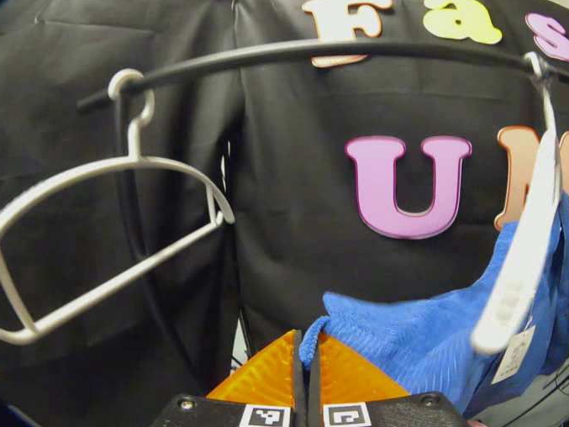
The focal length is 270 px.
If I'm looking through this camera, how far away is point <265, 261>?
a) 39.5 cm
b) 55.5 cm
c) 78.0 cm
c
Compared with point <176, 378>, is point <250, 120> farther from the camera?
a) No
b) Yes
b
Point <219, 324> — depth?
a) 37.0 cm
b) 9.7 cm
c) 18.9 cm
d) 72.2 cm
d
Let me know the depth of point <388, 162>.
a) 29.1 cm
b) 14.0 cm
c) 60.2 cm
c
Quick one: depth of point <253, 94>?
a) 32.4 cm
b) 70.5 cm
b
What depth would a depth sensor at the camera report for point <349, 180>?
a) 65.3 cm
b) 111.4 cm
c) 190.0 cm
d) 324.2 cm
a
